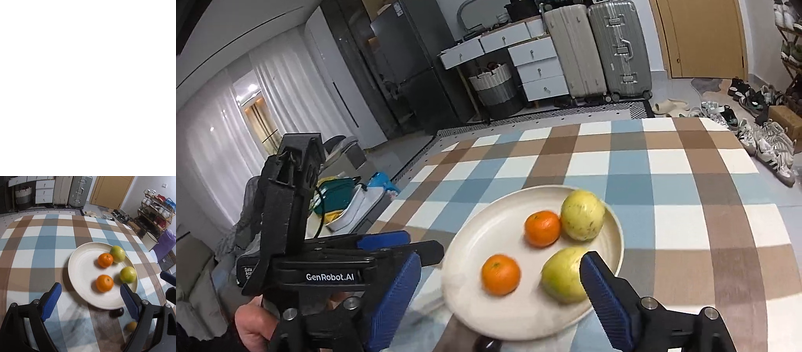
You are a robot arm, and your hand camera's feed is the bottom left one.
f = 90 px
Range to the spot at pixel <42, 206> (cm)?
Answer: The spot at pixel <42, 206> lies at roughly 128.3 cm from the camera.
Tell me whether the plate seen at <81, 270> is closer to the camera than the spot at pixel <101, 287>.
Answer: No
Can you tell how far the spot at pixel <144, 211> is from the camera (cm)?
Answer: The spot at pixel <144, 211> appears at a camera distance of 116.1 cm.
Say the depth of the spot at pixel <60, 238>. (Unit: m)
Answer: In camera coordinates, the spot at pixel <60, 238> has a depth of 0.279 m.
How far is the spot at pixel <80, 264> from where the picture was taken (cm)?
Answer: Along the camera's viewing axis, the spot at pixel <80, 264> is 23.1 cm out.
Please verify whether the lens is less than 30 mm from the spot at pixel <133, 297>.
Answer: No
